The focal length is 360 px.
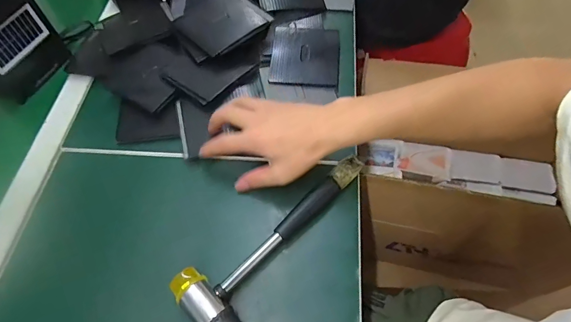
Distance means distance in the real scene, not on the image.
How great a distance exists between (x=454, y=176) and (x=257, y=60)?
65.0 cm

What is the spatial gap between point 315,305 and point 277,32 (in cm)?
39.5

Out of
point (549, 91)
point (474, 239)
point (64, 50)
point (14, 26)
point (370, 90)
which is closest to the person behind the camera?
point (549, 91)

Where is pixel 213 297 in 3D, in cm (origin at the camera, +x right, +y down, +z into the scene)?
(-7.2, 13.5, 35.4)

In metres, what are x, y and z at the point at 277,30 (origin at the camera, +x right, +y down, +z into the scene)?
(-0.012, -0.200, 0.561)

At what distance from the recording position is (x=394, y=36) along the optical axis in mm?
1027

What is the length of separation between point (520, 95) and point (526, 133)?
40 millimetres

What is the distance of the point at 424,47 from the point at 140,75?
802 millimetres

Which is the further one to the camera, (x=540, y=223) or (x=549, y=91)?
(x=540, y=223)

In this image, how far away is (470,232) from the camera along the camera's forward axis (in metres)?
0.681

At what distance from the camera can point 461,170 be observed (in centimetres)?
92.9

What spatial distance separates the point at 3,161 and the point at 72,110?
24.4 centimetres

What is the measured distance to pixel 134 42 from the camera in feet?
1.843

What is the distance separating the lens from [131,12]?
0.601 m

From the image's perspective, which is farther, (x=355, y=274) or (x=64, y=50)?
(x=64, y=50)

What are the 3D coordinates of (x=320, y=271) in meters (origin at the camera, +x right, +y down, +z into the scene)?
(0.038, 0.119, 0.388)

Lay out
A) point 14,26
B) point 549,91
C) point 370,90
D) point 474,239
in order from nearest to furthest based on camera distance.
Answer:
point 549,91 < point 14,26 < point 474,239 < point 370,90

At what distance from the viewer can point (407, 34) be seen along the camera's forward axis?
1009 millimetres

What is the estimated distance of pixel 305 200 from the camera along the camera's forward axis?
1.357 feet

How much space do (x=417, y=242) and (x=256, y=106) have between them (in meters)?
0.517

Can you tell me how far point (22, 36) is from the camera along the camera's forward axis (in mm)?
503

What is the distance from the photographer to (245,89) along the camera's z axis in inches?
20.22

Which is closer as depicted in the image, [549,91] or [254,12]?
[549,91]
